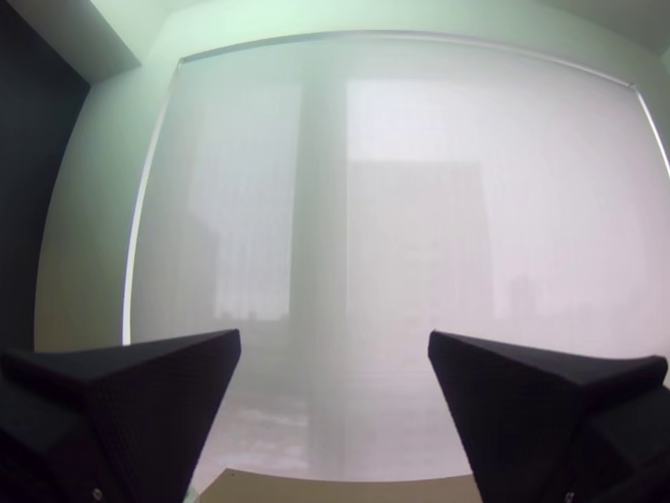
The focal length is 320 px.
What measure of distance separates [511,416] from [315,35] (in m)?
1.153

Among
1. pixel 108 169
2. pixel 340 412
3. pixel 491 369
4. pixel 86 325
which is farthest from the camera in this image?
pixel 108 169

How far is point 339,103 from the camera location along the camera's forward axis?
84.3 cm

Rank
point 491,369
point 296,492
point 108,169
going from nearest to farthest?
1. point 491,369
2. point 296,492
3. point 108,169

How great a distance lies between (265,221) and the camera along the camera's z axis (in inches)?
30.64

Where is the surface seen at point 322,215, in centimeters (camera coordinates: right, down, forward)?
(-3.0, -8.6, 76.9)

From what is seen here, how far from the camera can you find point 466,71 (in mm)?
841

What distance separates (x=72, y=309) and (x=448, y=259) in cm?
114.3

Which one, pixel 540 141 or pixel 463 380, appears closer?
pixel 463 380

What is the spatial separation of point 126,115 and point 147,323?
0.767 metres

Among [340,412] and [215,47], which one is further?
[215,47]

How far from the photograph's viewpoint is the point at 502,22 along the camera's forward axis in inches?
34.96

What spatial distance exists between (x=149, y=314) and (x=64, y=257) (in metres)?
0.475

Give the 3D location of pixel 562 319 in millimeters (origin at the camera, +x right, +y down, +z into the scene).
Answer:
(582, 171, 658)

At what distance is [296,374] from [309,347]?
70 mm

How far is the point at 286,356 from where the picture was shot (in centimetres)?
69.8

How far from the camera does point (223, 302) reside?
2.424 ft

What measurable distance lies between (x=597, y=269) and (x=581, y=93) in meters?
0.647

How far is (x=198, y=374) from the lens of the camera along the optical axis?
7.7 centimetres

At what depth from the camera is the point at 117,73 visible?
0.981 meters

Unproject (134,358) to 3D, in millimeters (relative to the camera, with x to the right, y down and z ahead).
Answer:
(-44, 23, 57)

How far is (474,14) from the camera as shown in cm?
90.5

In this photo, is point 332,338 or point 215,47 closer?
point 332,338
